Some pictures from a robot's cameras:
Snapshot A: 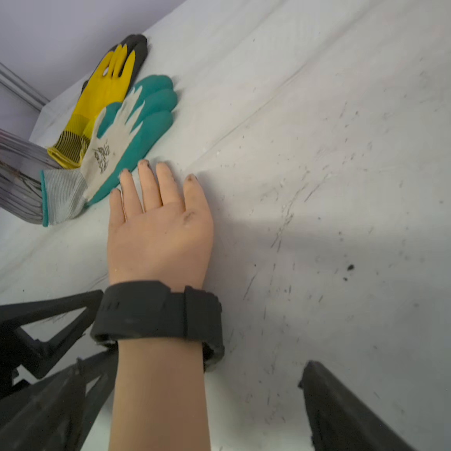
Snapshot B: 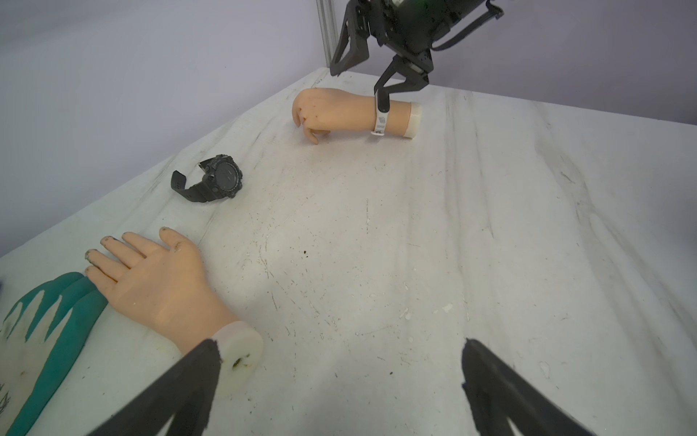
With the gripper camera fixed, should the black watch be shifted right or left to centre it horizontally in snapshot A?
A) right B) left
A

